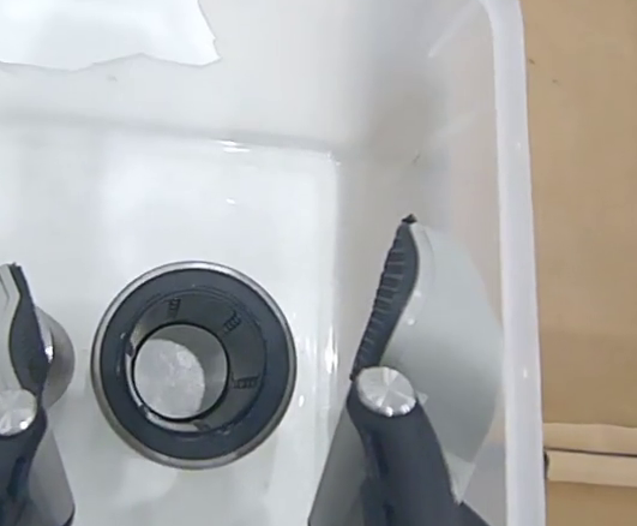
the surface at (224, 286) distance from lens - 15 cm
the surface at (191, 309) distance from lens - 16 cm
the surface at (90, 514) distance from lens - 19 cm
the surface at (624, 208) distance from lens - 27 cm
